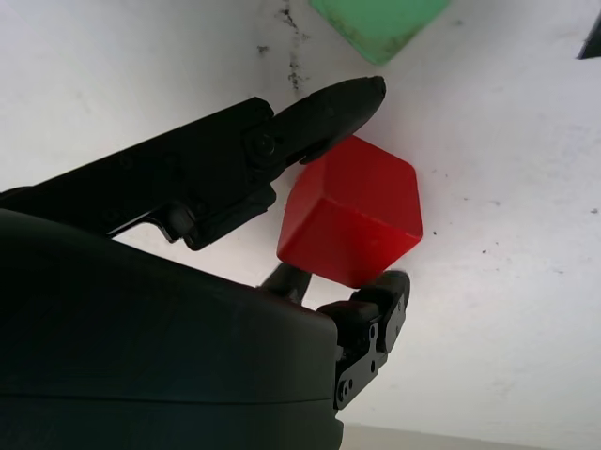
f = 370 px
<question>So is the red cube block near (x=352, y=220) further from the camera than 70 mm, would you say?
A. No
B. Yes</question>
<answer>B</answer>
<question>how far apart the surface at (x=392, y=191) and the red cube block near (x=352, y=220)
A. 6 mm
B. 10 mm
C. 26 mm
D. 16 mm</question>
<answer>C</answer>
<question>Give me the depth of the surface at (x=407, y=152).
A. 495 mm
B. 293 mm
C. 103 mm
D. 173 mm</question>
<answer>D</answer>
<question>In this picture, how far from the camera is the surface at (x=506, y=245)?
A. 703 mm
B. 387 mm
C. 1275 mm
D. 213 mm</question>
<answer>D</answer>
